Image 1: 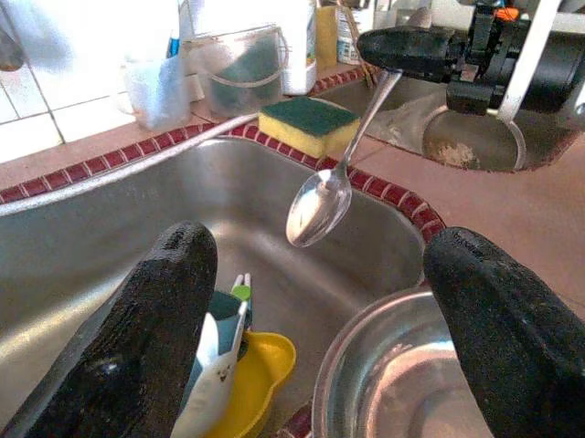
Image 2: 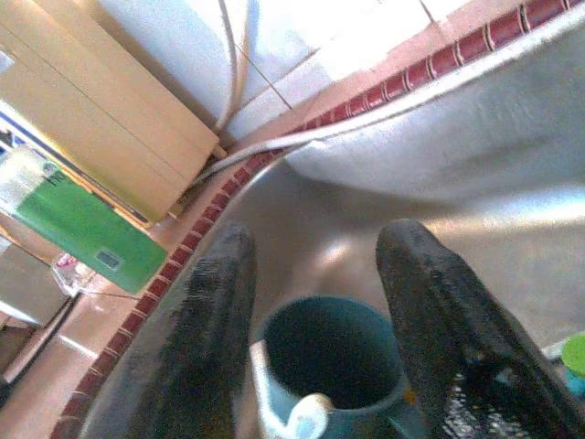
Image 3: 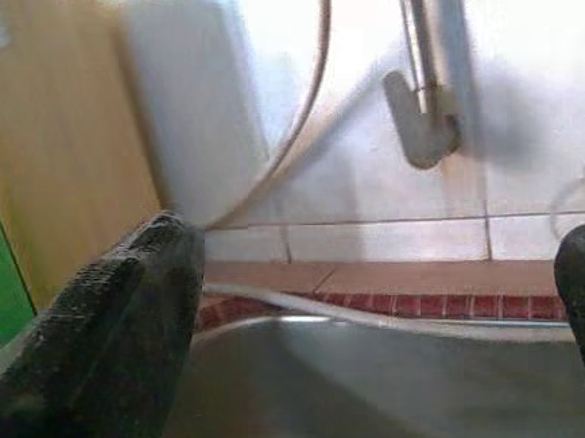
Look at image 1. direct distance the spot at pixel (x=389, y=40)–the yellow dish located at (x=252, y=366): 29 centimeters.
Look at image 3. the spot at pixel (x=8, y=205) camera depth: 40 centimeters.
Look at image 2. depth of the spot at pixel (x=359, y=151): 31 centimeters.
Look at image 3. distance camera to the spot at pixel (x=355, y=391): 42 centimeters.
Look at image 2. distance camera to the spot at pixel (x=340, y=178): 36 centimeters.
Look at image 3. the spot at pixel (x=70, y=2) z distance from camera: 46 centimeters.
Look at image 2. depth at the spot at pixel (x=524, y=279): 27 centimeters.
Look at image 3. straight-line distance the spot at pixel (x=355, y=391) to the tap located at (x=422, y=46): 26 centimeters.
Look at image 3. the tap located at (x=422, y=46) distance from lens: 37 centimeters.
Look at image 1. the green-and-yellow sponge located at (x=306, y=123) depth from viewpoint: 39 centimeters.
